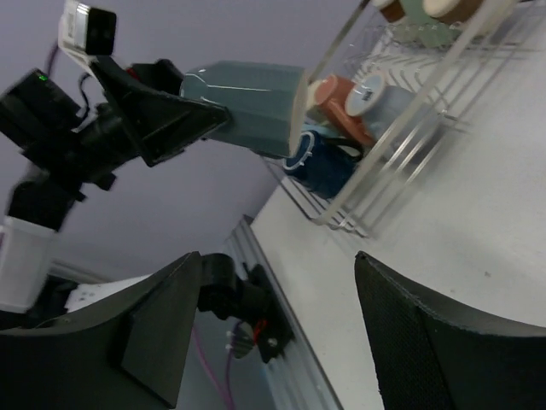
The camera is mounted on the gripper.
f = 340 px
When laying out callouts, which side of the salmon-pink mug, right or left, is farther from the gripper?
Right
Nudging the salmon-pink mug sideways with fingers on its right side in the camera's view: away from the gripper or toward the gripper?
Toward the gripper
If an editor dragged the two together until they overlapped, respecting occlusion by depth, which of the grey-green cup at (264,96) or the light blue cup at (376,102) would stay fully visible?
The grey-green cup
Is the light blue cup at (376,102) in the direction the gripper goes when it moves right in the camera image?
Yes
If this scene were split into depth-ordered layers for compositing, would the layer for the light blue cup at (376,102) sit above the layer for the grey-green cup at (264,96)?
No
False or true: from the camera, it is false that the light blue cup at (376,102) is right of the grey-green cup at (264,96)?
False
